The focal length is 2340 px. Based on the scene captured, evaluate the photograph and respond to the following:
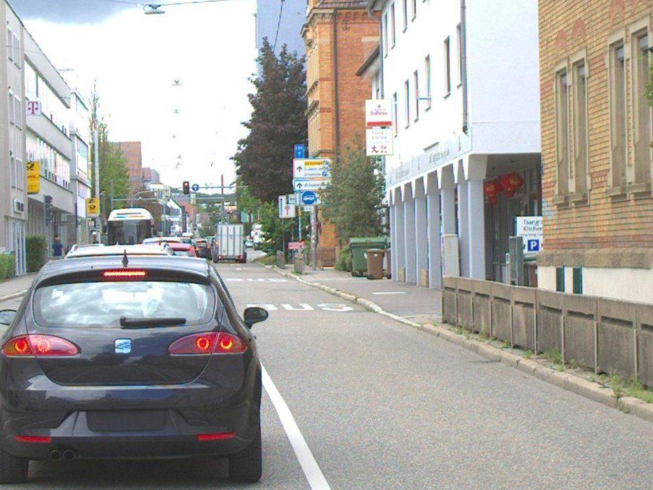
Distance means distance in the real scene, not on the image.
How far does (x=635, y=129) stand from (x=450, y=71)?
27797mm

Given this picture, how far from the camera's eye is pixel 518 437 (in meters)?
18.1

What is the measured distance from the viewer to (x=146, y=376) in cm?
1390

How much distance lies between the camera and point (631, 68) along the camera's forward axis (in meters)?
32.6

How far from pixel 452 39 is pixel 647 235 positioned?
2693 cm

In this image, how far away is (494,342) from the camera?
3206 cm

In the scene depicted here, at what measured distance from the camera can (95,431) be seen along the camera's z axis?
13.6 m

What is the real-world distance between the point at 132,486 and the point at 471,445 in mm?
3660

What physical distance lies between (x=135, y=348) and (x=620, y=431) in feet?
20.0

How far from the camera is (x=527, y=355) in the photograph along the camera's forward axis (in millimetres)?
28596

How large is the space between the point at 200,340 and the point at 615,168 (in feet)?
68.8

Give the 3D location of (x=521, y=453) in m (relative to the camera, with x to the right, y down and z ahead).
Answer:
(1.40, 1.49, 16.90)

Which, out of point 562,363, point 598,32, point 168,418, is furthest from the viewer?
point 598,32

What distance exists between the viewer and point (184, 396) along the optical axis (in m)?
13.8

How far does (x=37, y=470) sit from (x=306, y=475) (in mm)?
2053

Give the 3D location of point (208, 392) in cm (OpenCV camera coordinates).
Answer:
(-70, 88, 1392)

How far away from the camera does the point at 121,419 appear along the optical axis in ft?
45.5

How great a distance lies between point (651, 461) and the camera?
16.3 metres

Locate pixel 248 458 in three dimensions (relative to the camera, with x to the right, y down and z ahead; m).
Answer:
(-0.47, 1.28, 14.08)

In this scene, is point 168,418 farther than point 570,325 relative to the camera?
No

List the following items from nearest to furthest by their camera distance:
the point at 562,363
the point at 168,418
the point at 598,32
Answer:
the point at 168,418 → the point at 562,363 → the point at 598,32

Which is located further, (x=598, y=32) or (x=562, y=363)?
(x=598, y=32)

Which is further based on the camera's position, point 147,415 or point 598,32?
point 598,32
